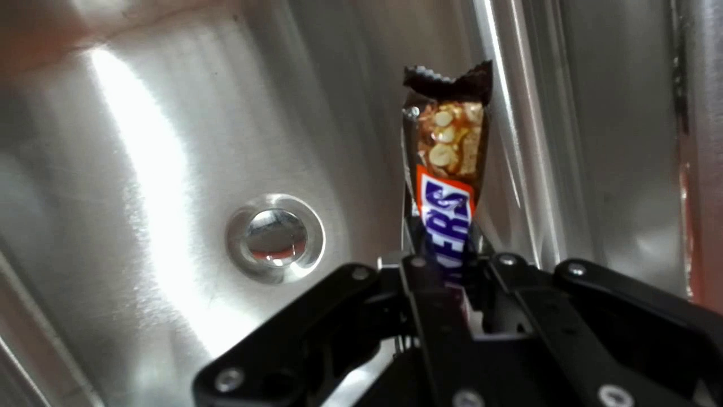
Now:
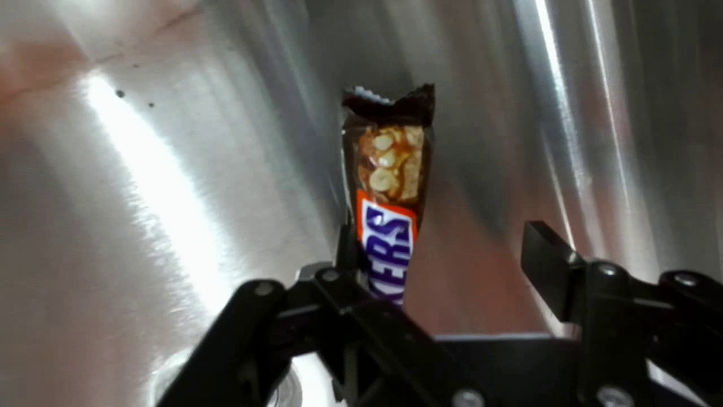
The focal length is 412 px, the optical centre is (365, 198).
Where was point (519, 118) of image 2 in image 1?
[472, 52]
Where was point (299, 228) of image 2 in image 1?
[332, 115]
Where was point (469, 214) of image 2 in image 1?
hidden
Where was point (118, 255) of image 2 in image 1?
[217, 124]
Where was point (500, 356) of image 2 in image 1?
on the gripper
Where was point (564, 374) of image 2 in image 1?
on the gripper
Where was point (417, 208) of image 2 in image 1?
moved
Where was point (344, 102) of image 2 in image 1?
moved
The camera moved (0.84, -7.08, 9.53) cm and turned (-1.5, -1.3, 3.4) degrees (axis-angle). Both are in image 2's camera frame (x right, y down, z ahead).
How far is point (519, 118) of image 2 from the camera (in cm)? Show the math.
In image 1: (472, 52)
Lens distortion: small
Corrected for the turn = (472, 52) rotated by (1.5, 1.3, -3.4) degrees = (474, 32)
Shift in y = 32 - 118 = -86 px
Pixels from centre = 32 - 198 = -166 px
Depth = (focal length * move down - pixels from centre * move ahead) / shift = (412 * (-7.08) - (-166) * 9.53) / (-86) = (-2916.96 - (-1581.98)) / (-86) = -1334.98 / (-86) = 15.5 cm
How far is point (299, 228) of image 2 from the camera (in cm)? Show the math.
In image 1: (332, 115)
Lens distortion: small
Corrected for the turn = (332, 115) rotated by (1.5, 1.3, -3.4) degrees = (336, 106)
Shift in y = 106 - 228 = -122 px
Pixels from centre = 106 - 198 = -92 px
Depth = (focal length * move down - pixels from centre * move ahead) / shift = (412 * (-7.08) - (-92) * 9.53) / (-122) = (-2916.96 - (-876.76)) / (-122) = -2040.2 / (-122) = 16.7 cm
